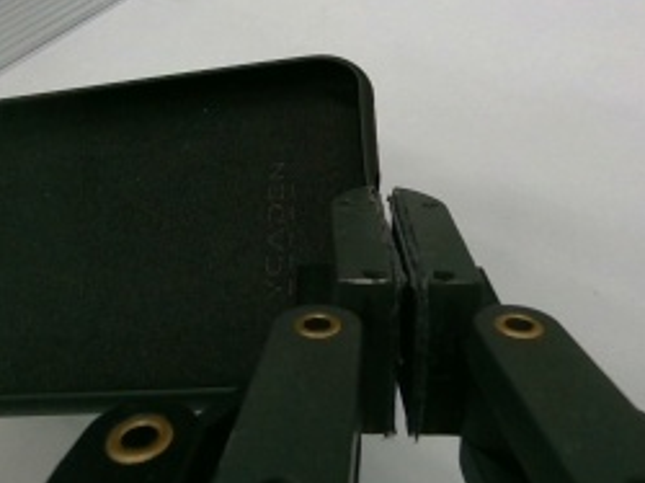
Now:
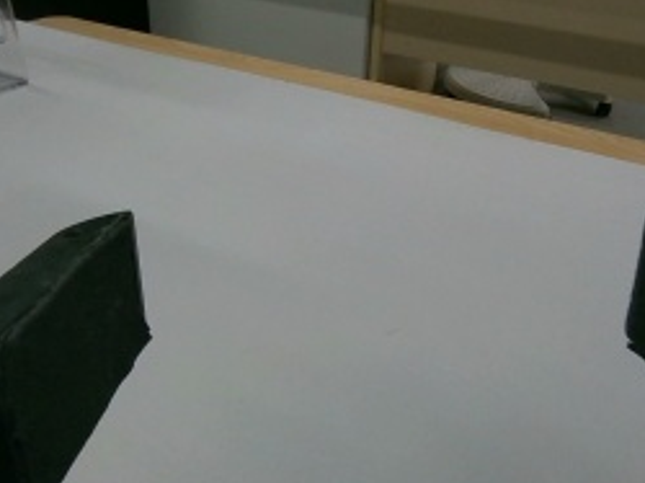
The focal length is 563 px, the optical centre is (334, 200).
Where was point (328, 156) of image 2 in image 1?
[572, 81]
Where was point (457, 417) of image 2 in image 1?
out of view
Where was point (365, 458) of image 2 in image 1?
out of view
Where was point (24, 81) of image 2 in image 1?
out of view
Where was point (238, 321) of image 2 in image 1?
hidden
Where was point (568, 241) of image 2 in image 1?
out of view
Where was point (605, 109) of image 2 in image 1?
out of view
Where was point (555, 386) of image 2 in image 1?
out of view
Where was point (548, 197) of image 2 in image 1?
out of view
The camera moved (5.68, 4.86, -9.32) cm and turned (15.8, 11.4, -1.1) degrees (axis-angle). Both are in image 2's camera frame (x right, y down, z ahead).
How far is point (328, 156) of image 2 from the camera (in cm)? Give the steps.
Same point in image 1: (572, 81)
Lens distortion: small
Without the rotation = (572, 81) rotated by (-15.8, -11.4, 1.1) degrees = (446, 244)
Shift in x = 446 - 328 = 118 px
Pixels from centre = 446 - 334 = 112 px
Depth = (focal length · move right - pixels from centre · move ahead) / shift = (563 · 5.68 - 112 · (-9.32)) / 118 = (3197.84 - (-1043.84)) / 118 = 4241.68 / 118 = 35.9 cm
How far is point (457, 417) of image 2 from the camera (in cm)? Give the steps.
Same point in image 1: out of view, so can't triangulate
Depth ≈ 19.5 cm
